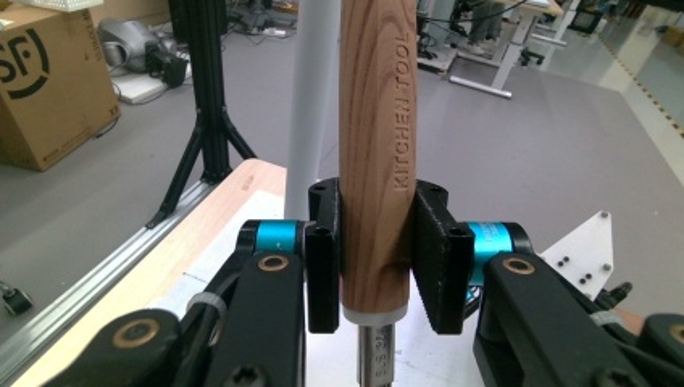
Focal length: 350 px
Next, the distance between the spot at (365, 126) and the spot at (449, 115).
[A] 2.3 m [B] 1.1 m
A
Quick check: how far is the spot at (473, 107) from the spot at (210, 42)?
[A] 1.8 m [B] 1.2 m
A
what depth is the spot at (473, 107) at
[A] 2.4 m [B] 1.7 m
A
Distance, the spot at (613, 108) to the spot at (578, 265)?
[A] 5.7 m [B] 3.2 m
B
